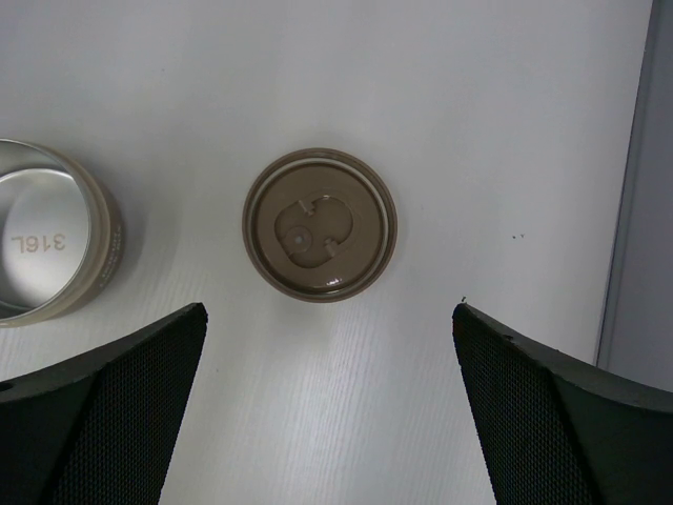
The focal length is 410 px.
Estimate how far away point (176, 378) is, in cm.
12.2
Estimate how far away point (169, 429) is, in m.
0.117
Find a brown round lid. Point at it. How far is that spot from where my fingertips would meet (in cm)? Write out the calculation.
Where the fingertips would meet: at (326, 312), depth: about 14.9 cm
Brown round lid: at (319, 215), depth: about 32.1 cm
Forward = object depth - fingertip depth = 32.1 - 14.9 = 17.2 cm
Right of the fingertips: about -1.0 cm
Down from the fingertips: about -5.2 cm
Total distance = sqrt(forward^2 + right^2 + down^2) = sqrt(17.2^2 + (-1.0)^2 + (-5.2)^2) = 18.0 cm
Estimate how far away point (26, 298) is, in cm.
28.3
